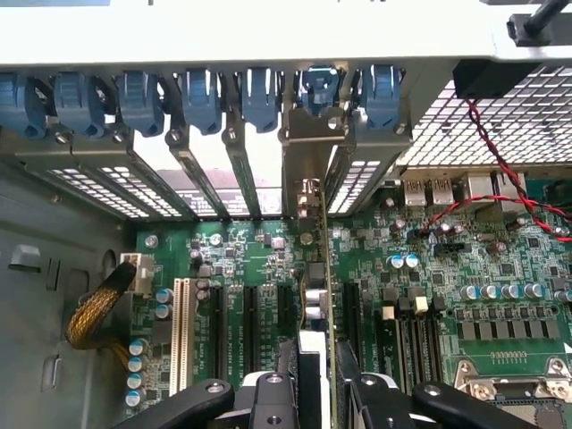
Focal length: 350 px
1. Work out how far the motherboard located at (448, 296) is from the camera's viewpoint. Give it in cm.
The motherboard located at (448, 296) sits about 22.1 centimetres away.
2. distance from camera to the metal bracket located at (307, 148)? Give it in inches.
I'd estimate 5.1 inches.
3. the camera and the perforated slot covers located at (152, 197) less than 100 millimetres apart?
Nope.
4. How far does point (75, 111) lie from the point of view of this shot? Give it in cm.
It's 11.4 centimetres away.
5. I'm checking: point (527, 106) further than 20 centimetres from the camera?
Nope.
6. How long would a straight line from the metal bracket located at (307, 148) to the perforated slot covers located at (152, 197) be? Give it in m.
Estimated: 0.093 metres.
